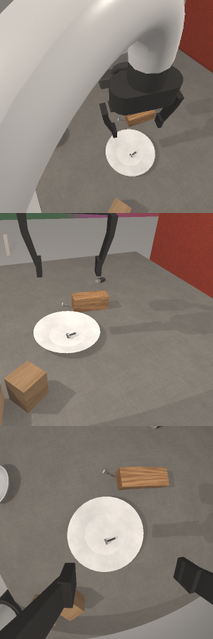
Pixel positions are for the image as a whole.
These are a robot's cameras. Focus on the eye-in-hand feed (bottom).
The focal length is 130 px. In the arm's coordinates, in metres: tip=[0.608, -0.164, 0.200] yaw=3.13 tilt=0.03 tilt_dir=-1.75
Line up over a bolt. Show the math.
Bolt: at (108, 540)
Where the gripper would land: (108, 536)
Offset right in the image ≈ -0.001 m
Offset up in the image ≈ -0.006 m
Image right, in the arm's axes = (cos(yaw), sin(yaw)) = (cos(3.13), sin(3.13)) = (-1.000, 0.012)
Image up, in the arm's axes = (-sin(yaw), cos(yaw)) = (-0.012, -1.000)
Move = offset right × image right + offset up × image up = -0.001 × (-1.000, 0.012) + (-0.006) × (-0.012, -1.000) = (0.001, 0.006) m
New position = tip + move = (0.608, -0.164) + (0.001, 0.006) = (0.609, -0.158) m
Distance to move = √(0.001² + 0.006²) = 0.006 m
Lined up already (within 0.02 m)? 0.006 < 0.02, so yes
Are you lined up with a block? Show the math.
Block: at (141, 477)
Where the gripper would land: (108, 536)
Offset right in the image ≈ 0.055 m
Offset up in the image ≈ 0.114 m
Image right, in the arm's axes = (cos(yaw), sin(yaw)) = (cos(3.13), sin(3.13)) = (-1.000, 0.012)
Image up, in the arm's axes = (-sin(yaw), cos(yaw)) = (-0.012, -1.000)
Move = offset right × image right + offset up × image up = 0.055 × (-1.000, 0.012) + 0.114 × (-0.012, -1.000) = (-0.056, -0.113) m
New position = tip + move = (0.608, -0.164) + (-0.056, -0.113) = (0.552, -0.277) m
Distance to move = √((-0.056)² + (-0.113)²) = 0.126 m
Lined up (within 0.02 m)? 0.126 ≥ 0.02, so no
